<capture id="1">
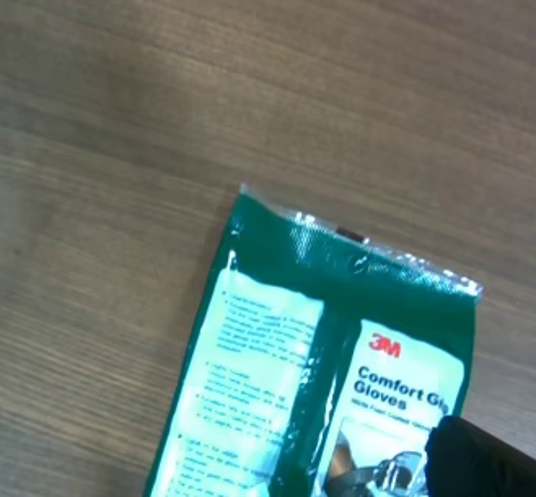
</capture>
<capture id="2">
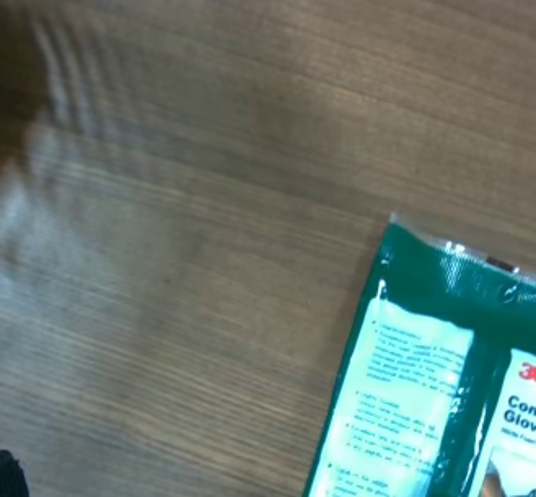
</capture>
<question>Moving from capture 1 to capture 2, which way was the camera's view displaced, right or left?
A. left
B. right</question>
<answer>A</answer>
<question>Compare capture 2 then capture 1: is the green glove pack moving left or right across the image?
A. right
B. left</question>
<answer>B</answer>
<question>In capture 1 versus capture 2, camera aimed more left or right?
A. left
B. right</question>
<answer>B</answer>
